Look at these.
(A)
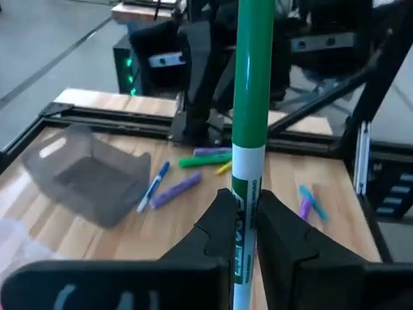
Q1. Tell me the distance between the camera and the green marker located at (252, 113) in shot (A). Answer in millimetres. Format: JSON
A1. {"estimate_mm": 88}

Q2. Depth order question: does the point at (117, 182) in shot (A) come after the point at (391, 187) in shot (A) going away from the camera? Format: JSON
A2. {"estimate": false}

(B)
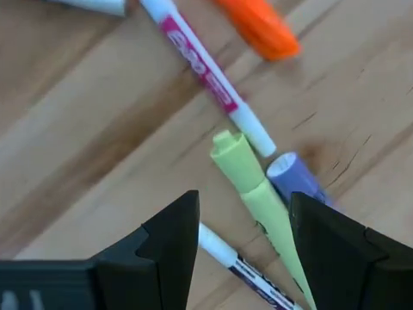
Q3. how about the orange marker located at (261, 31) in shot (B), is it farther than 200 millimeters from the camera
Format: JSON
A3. {"estimate": false}

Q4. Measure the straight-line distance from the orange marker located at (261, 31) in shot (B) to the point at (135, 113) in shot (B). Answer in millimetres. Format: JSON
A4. {"estimate_mm": 68}

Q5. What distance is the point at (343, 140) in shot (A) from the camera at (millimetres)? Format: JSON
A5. {"estimate_mm": 630}

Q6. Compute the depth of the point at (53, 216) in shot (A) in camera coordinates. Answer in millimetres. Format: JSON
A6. {"estimate_mm": 501}

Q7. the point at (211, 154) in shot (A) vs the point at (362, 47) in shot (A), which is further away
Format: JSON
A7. {"estimate": "point at (211, 154) in shot (A)"}

